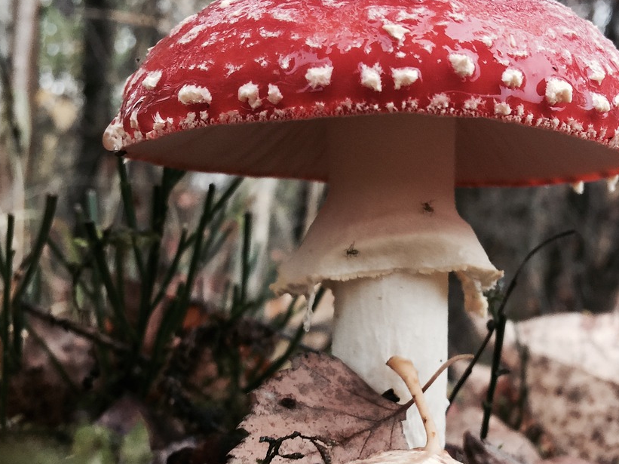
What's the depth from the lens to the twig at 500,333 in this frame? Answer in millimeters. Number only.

260

